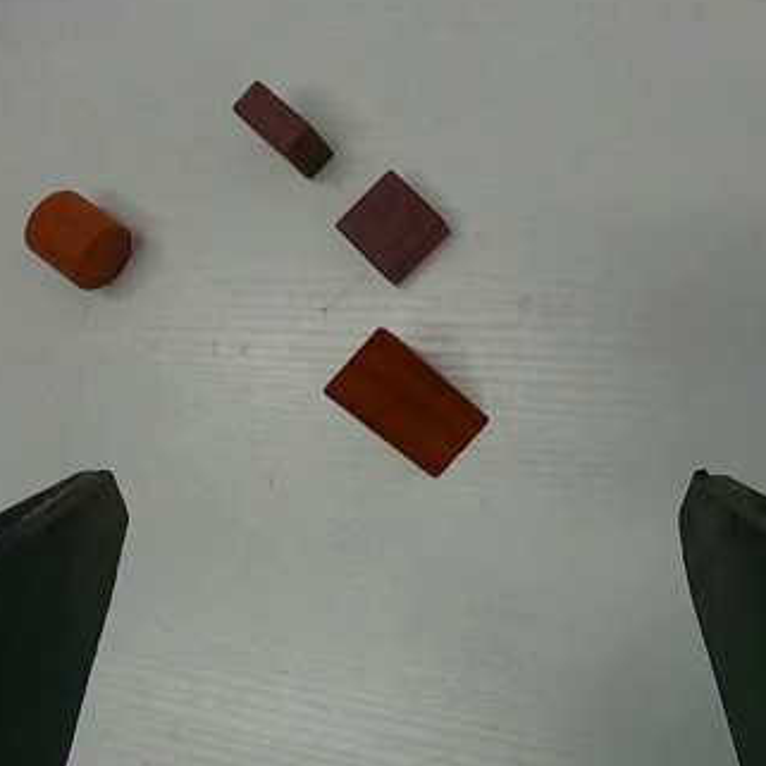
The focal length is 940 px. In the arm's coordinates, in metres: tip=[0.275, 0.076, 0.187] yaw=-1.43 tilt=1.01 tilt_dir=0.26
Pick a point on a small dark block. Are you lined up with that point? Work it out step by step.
Small dark block: pixel (273, 120)
Where the gripper would land, going straight down: (512, 496)
Error right in the picture ≈ -0.079 m
Error up in the picture ≈ 0.134 m
Picture right, in the arm's axes = (cos(yaw), sin(yaw)) = (cos(-1.43), sin(-1.43)) = (0.140, -0.990)
Picture up, in the arm's axes = (-sin(yaw), cos(yaw)) = (0.990, 0.140)
Move = error right × picture right + error up × picture up = -0.079 × (0.140, -0.990) + 0.134 × (0.990, 0.140) = (0.122, 0.097) m
New position = tip + move = (0.275, 0.076) + (0.122, 0.097) = (0.397, 0.173) m
Length of the move = √(0.122² + 0.097²) = 0.156 m
Lined up (within 0.02 m)? 0.156 ≥ 0.02, so no
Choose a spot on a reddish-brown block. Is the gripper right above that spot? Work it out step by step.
Reddish-brown block: pixel (385, 387)
Where the gripper would land, going straight down: (512, 496)
Error right in the picture ≈ -0.038 m
Error up in the picture ≈ 0.037 m
Picture right, in the arm's axes = (cos(yaw), sin(yaw)) = (cos(-1.43), sin(-1.43)) = (0.140, -0.990)
Picture up, in the arm's axes = (-sin(yaw), cos(yaw)) = (0.990, 0.140)
Move = error right × picture right + error up × picture up = -0.038 × (0.140, -0.990) + 0.037 × (0.990, 0.140) = (0.031, 0.043) m
New position = tip + move = (0.275, 0.076) + (0.031, 0.043) = (0.306, 0.119) m
Length of the move = √(0.031² + 0.043²) = 0.053 m
Lined up (within 0.02 m)? 0.053 ≥ 0.02, so no
